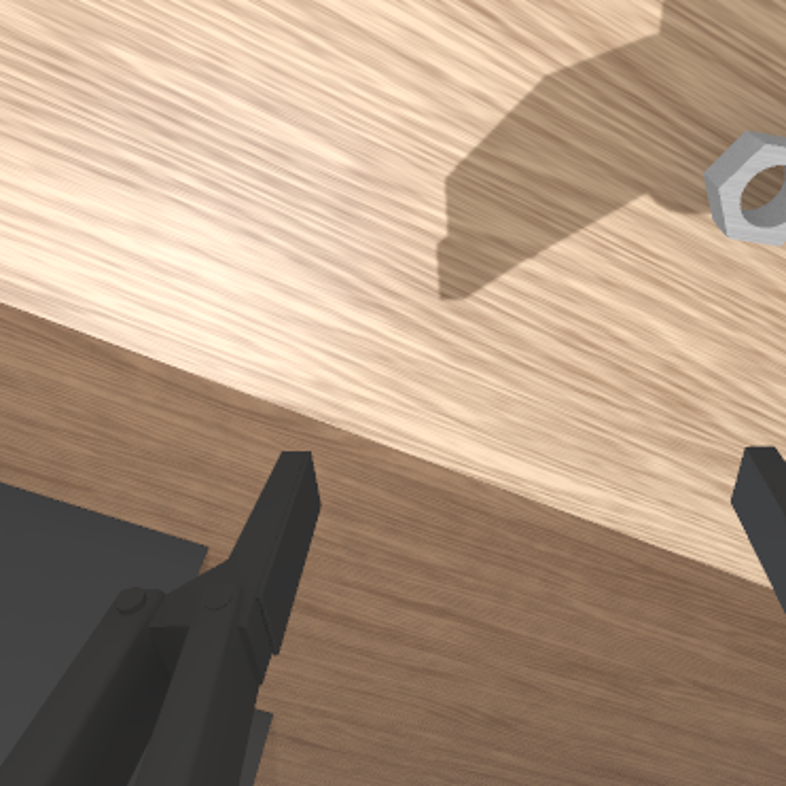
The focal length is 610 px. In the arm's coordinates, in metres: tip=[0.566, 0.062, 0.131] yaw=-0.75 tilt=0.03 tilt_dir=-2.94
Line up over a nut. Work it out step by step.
Nut: at (782, 206)
Spot straight below the gripper: (516, 338)
Offset right in the image ≈ 0.072 m
Offset up in the image ≈ 0.046 m
Image right, in the arm's axes = (cos(yaw), sin(yaw)) = (cos(-0.75), sin(-0.75)) = (0.732, -0.682)
Image up, in the arm's axes = (-sin(yaw), cos(yaw)) = (0.682, 0.732)
Move = offset right * image right + offset up * image up = 0.072 * (0.732, -0.682) + 0.046 * (0.682, 0.732) = (0.084, -0.015) m
New position = tip + move = (0.566, 0.062) + (0.084, -0.015) = (0.650, 0.047) m
Length of the move = sqrt(0.084^2 + (-0.015)^2) = 0.085 m
Lined up already (within 0.02 m)? 0.085 >= 0.02, so no
